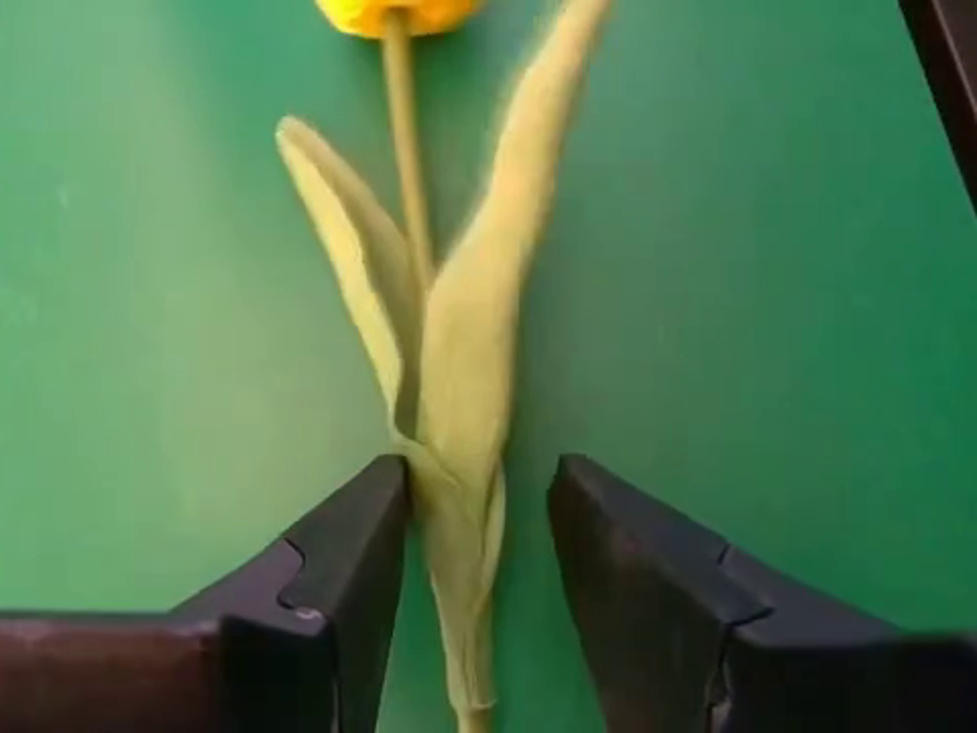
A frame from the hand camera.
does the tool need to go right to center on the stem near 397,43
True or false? false
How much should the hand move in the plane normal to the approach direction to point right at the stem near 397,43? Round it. left: 0.01 metres, up: 0.07 metres
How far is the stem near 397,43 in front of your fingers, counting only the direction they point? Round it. 0.03 metres
